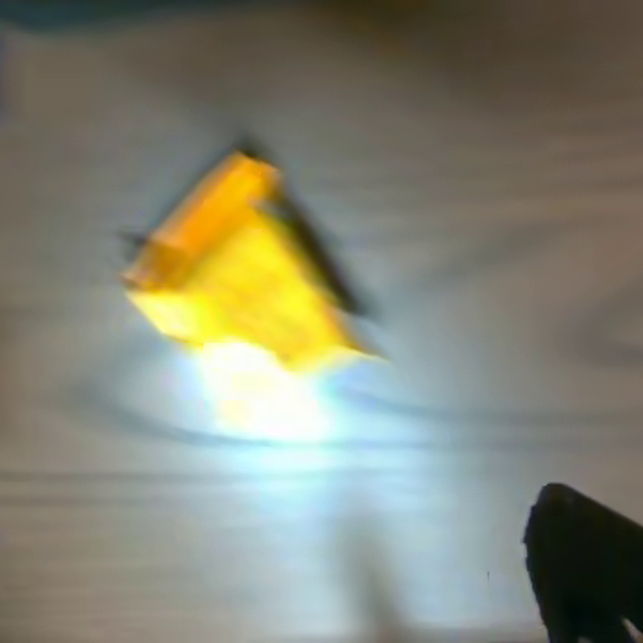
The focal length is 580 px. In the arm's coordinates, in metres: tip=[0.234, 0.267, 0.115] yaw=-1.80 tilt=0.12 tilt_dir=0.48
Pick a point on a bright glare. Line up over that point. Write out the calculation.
Bright glare: at (254, 392)
Going straight down, the gripper lands at: (280, 322)
Offset right in the picture ~ -0.008 m
Offset up in the picture ~ -0.026 m
Picture right, in the arm's axes = (cos(yaw), sin(yaw)) = (cos(-1.80), sin(-1.80)) = (-0.227, -0.974)
Picture up, in the arm's axes = (-sin(yaw), cos(yaw)) = (0.974, -0.227)
Move = offset right * picture right + offset up * picture up = -0.008 * (-0.227, -0.974) + (-0.026) * (0.974, -0.227) = (-0.024, 0.014) m
Goal = tip + move = (0.234, 0.267) + (-0.024, 0.014) = (0.210, 0.281) m
Distance to move = sqrt((-0.024)**2 + 0.014**2) = 0.028 m
Lined up before the move (within 0.02 m)? 0.028 >= 0.02, so no
